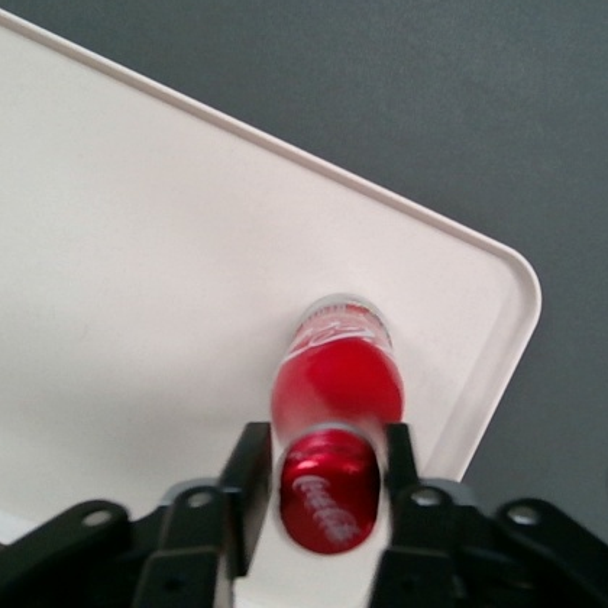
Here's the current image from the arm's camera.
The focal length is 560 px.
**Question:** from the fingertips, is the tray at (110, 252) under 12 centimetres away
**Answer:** No

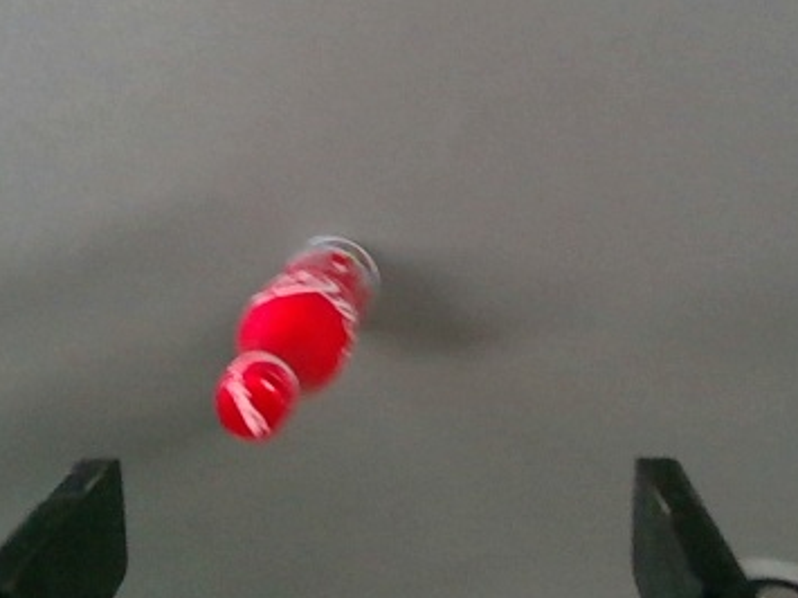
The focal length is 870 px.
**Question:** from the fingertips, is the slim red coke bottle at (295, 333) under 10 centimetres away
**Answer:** No

